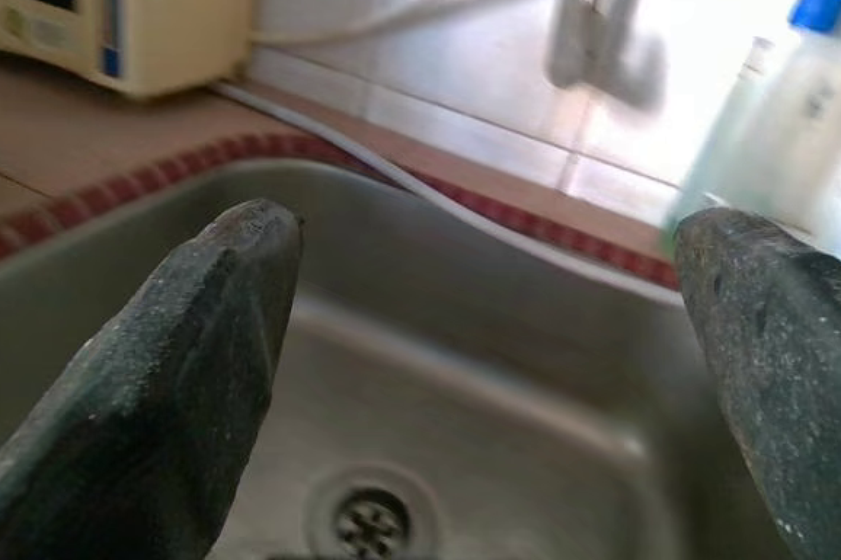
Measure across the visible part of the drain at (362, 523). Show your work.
Real size ~ 4.9 cm
Opposite edges: (333, 523), (409, 523)
Apparent size = 409 - 333 = 76 px
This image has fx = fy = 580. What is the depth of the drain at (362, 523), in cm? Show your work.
Distance from the camera = focal length * real size / apparent size = 580 * 4.9 / 76 = 37.4 cm
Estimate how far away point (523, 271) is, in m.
0.42
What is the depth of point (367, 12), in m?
0.50
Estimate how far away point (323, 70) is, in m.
0.53
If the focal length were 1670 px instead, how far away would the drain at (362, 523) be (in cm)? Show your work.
Distance from the camera = focal length * real size / apparent size = 1670 * 4.9 / 76 = 107.7 cm
